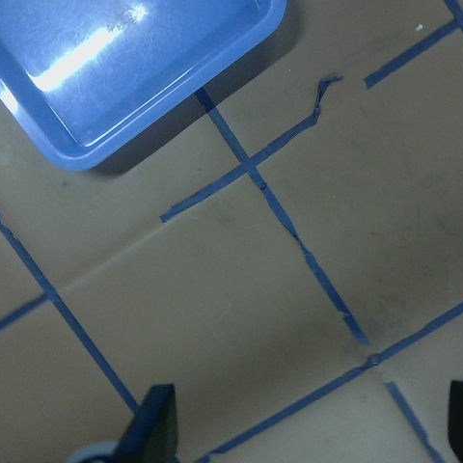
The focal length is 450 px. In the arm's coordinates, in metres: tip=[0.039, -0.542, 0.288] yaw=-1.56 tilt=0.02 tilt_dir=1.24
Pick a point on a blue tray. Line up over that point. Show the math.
Blue tray: at (85, 71)
Going straight down, the gripper lands at: (294, 264)
Error right in the picture: about -0.198 m
Error up in the picture: about 0.189 m
Picture right, in the arm's axes = (cos(yaw), sin(yaw)) = (cos(-1.56), sin(-1.56)) = (0.011, -1.000)
Picture up, in the arm's axes = (-sin(yaw), cos(yaw)) = (1.000, 0.011)
Move = error right * picture right + error up * picture up = -0.198 * (0.011, -1.000) + 0.189 * (1.000, 0.011) = (0.187, 0.200) m
New position = tip + move = (0.039, -0.542) + (0.187, 0.200) = (0.226, -0.342) m
Distance to move = sqrt(0.187^2 + 0.200^2) = 0.274 m
Lined up before moving (within 0.02 m)? 0.274 >= 0.02, so no
